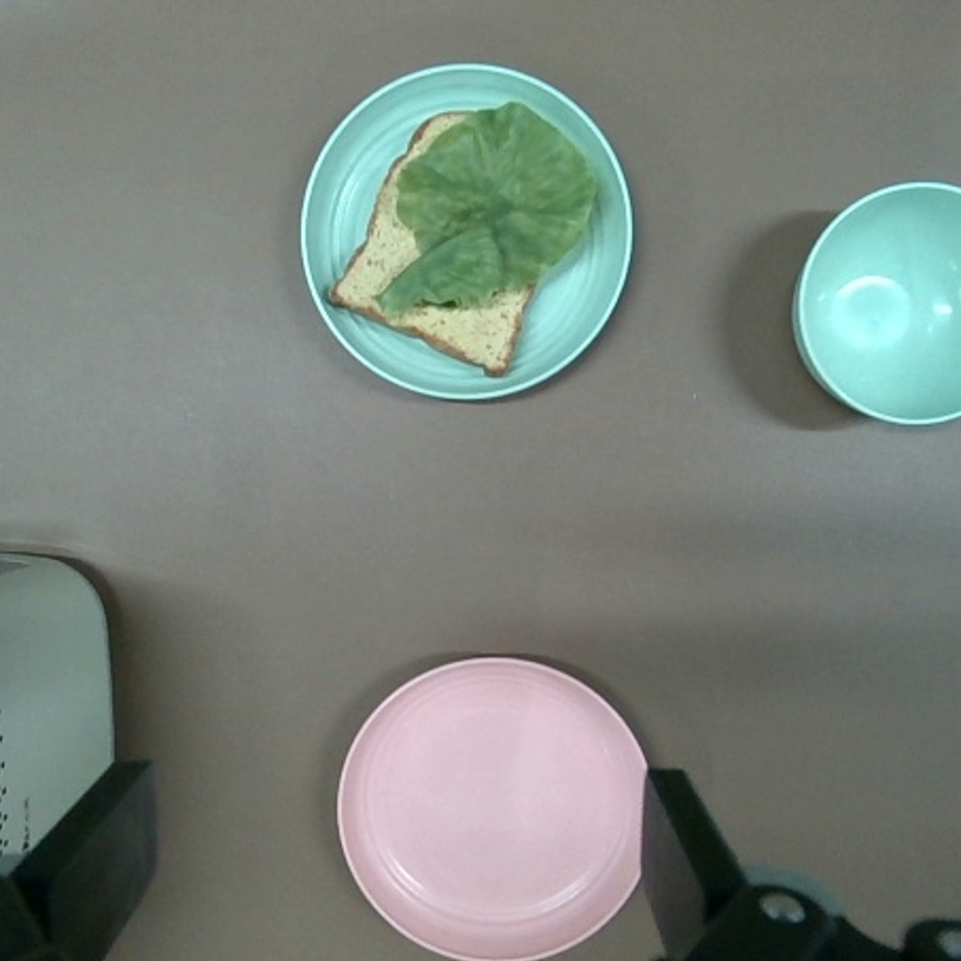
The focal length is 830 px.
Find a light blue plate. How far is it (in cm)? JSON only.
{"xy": [578, 295], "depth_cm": 50.4}
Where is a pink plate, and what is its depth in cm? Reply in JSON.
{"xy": [493, 779], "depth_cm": 53.7}
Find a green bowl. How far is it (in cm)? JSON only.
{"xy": [917, 310], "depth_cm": 49.6}
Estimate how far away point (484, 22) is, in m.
0.508
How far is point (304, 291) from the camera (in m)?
0.521
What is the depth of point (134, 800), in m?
0.141
